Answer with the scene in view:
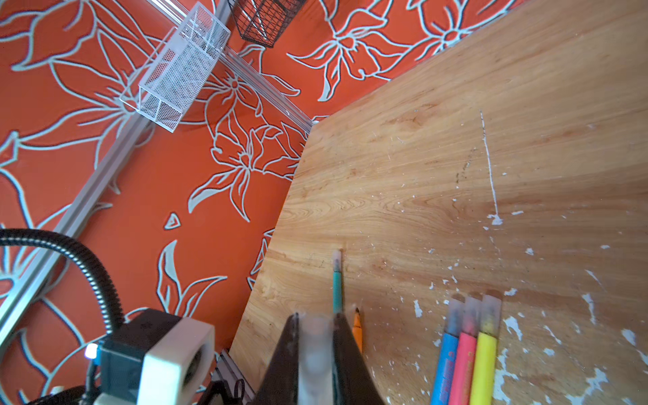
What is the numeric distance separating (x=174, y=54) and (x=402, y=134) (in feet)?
1.685

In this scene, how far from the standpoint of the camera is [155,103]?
1.788 feet

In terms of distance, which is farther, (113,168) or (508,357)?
(113,168)

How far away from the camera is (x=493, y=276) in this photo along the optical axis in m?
0.250

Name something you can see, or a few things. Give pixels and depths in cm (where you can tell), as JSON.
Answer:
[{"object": "clear cap", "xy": [315, 351]}, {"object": "uncapped orange pen", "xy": [358, 329]}, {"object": "green pen", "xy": [338, 291], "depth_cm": 39.3}]

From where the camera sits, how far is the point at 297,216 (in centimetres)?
63.2

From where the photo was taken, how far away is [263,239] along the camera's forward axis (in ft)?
2.389

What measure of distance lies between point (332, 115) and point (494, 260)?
1.991 feet

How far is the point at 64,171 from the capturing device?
1.561 feet

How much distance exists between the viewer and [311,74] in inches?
26.72

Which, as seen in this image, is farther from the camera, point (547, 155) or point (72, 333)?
point (72, 333)

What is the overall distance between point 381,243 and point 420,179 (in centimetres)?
11.8

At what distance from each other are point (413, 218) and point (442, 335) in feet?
0.497

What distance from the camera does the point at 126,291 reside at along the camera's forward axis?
516 mm

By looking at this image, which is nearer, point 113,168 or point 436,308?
point 436,308

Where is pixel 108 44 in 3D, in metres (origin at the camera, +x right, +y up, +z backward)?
(-0.497, 0.340, -0.542)

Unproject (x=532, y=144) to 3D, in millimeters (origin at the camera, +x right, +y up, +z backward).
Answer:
(264, 59, -276)

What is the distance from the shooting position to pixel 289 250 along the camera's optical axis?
58.9cm
